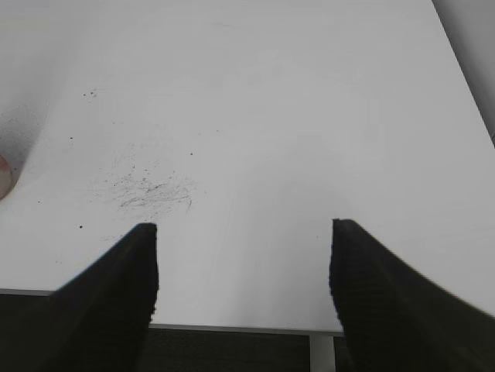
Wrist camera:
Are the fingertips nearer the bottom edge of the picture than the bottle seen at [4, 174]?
Yep
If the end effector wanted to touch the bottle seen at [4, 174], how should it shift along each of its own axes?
Left by 24.2 centimeters, down by 9.1 centimeters, forward by 26.2 centimeters
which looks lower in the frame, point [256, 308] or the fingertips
Point [256, 308]
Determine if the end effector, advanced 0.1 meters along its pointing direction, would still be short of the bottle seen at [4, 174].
Yep
